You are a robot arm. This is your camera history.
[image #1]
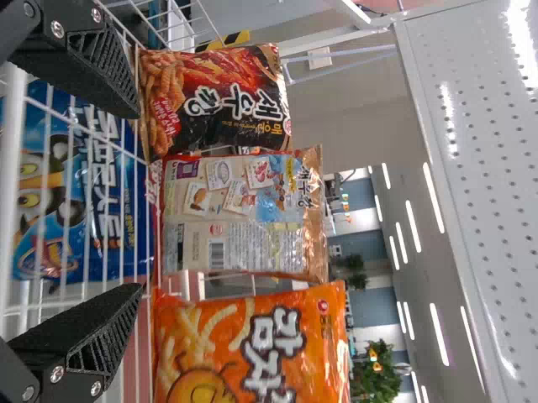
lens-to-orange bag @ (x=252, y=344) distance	13.8 inches
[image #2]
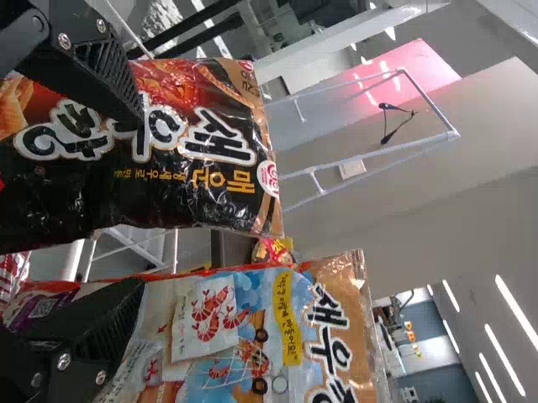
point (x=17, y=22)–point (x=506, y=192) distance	60.8 inches
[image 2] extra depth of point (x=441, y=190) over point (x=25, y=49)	48.7 inches
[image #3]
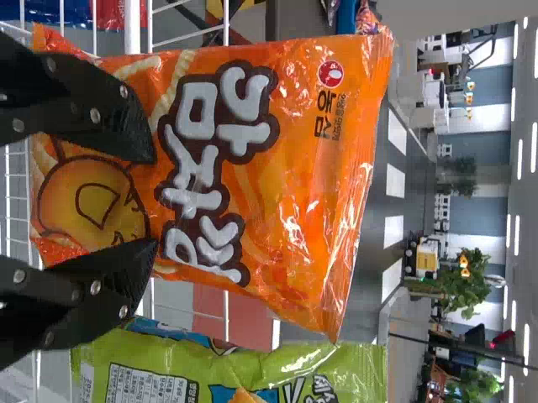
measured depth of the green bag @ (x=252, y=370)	7.3 inches
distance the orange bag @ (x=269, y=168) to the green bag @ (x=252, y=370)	4.5 inches
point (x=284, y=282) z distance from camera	6.6 inches
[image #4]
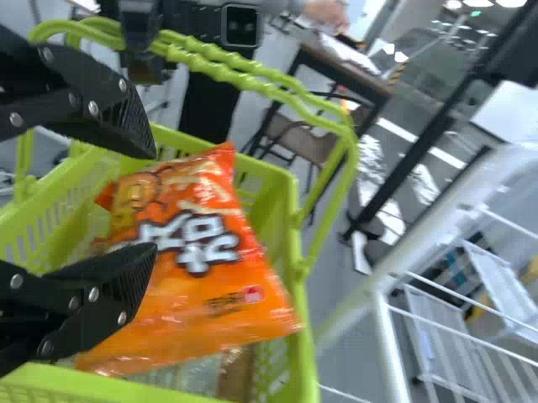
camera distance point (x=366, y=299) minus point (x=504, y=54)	-43.5 inches
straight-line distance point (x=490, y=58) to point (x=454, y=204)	62.3 inches
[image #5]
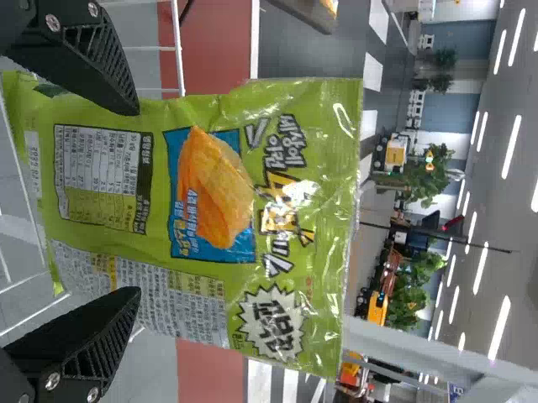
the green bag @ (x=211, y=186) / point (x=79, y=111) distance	3.6 inches
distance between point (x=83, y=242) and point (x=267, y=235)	4.6 inches
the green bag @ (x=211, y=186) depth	6.7 inches
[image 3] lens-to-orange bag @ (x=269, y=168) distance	6.4 inches
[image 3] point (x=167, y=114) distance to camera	7.0 inches
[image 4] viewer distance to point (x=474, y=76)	57.8 inches
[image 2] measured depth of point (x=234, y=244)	40.5 inches
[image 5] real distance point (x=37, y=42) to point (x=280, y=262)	5.3 inches
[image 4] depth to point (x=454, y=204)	8.6 inches
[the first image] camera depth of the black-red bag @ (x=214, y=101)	16.4 inches
